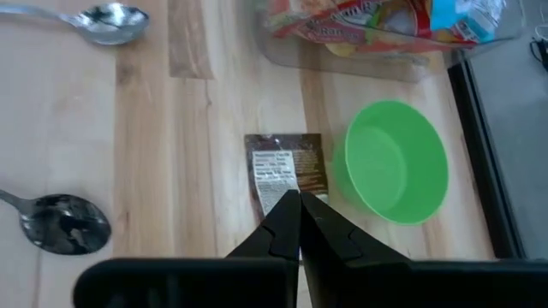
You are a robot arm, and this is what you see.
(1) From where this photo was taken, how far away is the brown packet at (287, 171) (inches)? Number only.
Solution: 11
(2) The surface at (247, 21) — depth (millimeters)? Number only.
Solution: 293
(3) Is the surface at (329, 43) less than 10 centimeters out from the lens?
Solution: no
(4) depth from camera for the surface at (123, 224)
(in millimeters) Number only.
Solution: 214
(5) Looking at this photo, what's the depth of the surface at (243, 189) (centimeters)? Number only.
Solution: 25
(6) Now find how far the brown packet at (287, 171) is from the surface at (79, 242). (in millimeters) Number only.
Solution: 173
